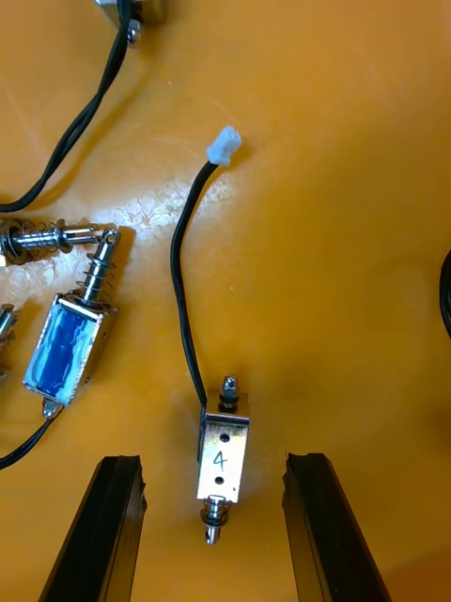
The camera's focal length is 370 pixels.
Who is nearer to the camera, the spot at <191, 486> or the spot at <434, 221>?
A: the spot at <191, 486>
B: the spot at <434, 221>
B: the spot at <434, 221>
What's the distance from my viewpoint to the spot at <149, 369>?
A: 67 millimeters
B: 214 millimeters
C: 120 millimeters
C: 120 millimeters
Is the spot at <438, 122> located more distant from the camera compared to the spot at <15, 387>?
A: Yes
B: No
B: No
